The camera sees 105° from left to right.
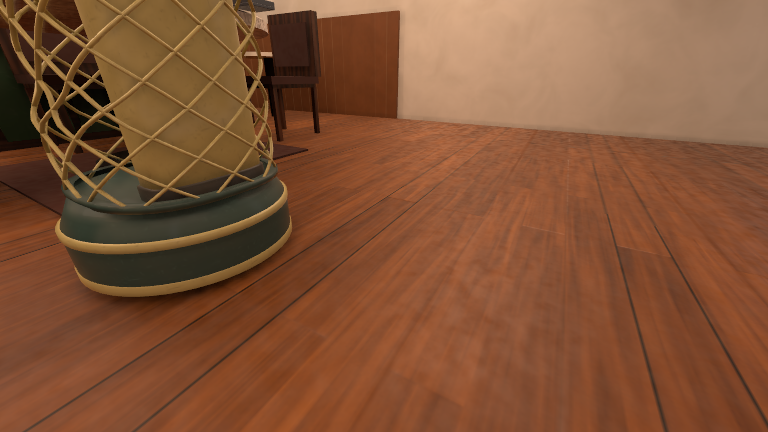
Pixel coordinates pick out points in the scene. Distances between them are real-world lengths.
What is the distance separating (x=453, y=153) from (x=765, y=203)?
4.814 ft

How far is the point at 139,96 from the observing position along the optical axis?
588 millimetres

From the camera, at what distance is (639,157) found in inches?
79.96

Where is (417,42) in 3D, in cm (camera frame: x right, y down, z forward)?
(37.8, -195.7, 336.1)

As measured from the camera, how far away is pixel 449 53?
3240 millimetres

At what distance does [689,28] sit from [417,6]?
2.357 m

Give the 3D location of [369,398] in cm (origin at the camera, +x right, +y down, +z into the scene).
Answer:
(-2.4, 30.4, 49.7)

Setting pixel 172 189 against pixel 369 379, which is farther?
pixel 172 189

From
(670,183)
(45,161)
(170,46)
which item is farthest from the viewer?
(45,161)

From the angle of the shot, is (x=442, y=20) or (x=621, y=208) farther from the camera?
(x=442, y=20)

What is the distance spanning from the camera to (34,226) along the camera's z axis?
1.045 m

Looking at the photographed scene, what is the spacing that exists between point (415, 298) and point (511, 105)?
9.972 feet

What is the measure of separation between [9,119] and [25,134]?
4.40 inches

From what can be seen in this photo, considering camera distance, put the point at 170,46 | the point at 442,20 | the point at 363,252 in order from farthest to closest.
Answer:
the point at 442,20, the point at 363,252, the point at 170,46

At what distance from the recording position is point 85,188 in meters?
0.764

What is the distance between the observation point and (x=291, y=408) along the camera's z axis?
1.578 feet

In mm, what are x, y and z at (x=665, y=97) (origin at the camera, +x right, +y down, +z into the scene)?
(2397, -1009, 2537)

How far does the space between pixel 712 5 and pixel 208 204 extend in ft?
11.839

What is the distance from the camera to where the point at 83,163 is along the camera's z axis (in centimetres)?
172.8

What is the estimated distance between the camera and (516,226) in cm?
107.5

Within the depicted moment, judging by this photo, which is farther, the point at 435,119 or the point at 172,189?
the point at 435,119

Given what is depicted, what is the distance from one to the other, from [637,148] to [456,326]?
100.50 inches

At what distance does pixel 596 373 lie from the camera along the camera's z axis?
0.542 metres
